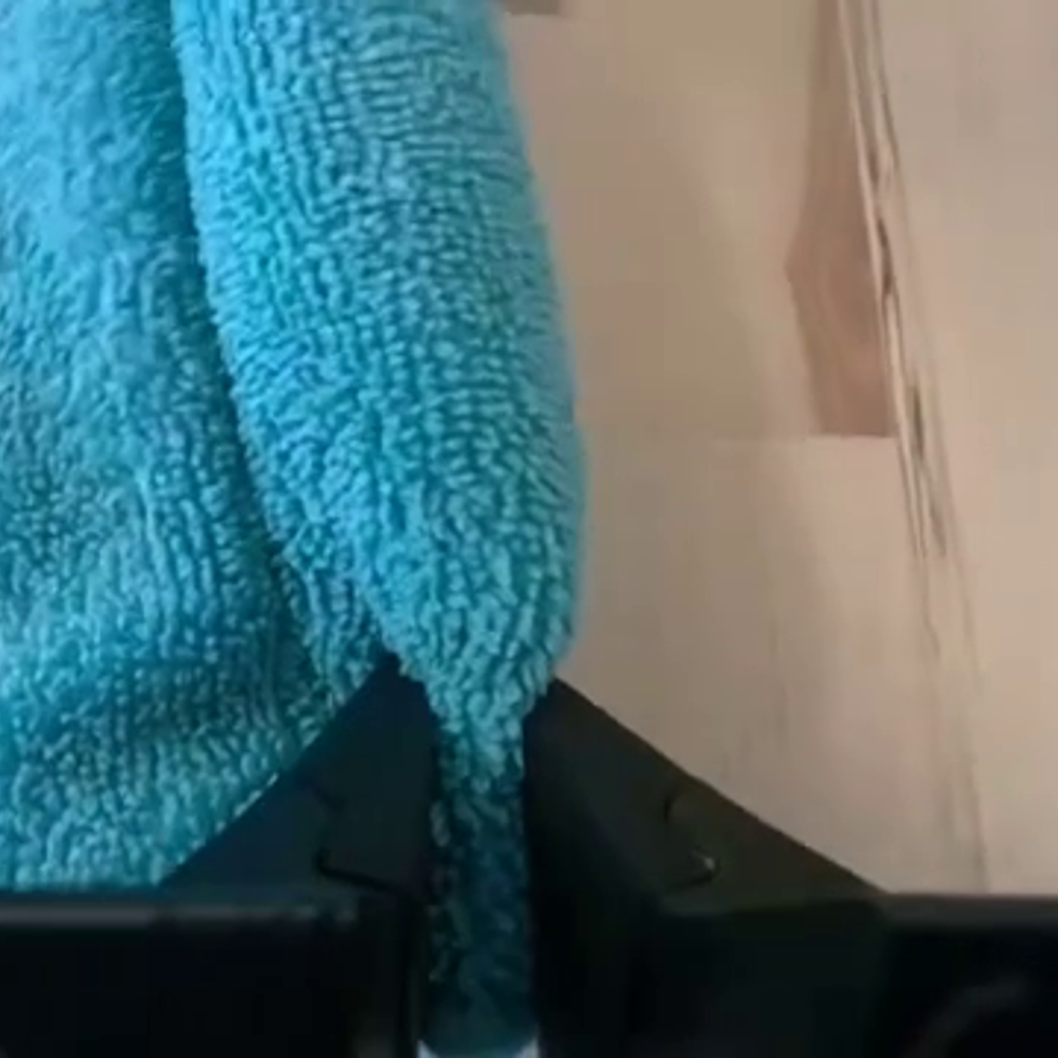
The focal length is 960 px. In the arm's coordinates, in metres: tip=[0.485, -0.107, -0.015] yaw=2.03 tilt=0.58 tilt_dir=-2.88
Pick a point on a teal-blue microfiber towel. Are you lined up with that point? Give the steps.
Teal-blue microfiber towel: pixel (7, 380)
Going straight down, the gripper lands at: (477, 702)
Error right in the image ≈ -0.054 m
Error up in the image ≈ 0.037 m
Image right, in the arm's axes = (cos(yaw), sin(yaw)) = (cos(2.03), sin(2.03)) = (-0.443, 0.896)
Image up, in the arm's axes = (-sin(yaw), cos(yaw)) = (-0.896, -0.443)
Move = error right × image right + error up × image up = -0.054 × (-0.443, 0.896) + 0.037 × (-0.896, -0.443) = (-0.009, -0.065) m
Goal = tip + move = (0.485, -0.107) + (-0.009, -0.065) = (0.476, -0.172) m
Length of the move = √((-0.009)² + (-0.065)²) = 0.066 m
Lined up (within 0.02 m)? 0.066 ≥ 0.02, so no
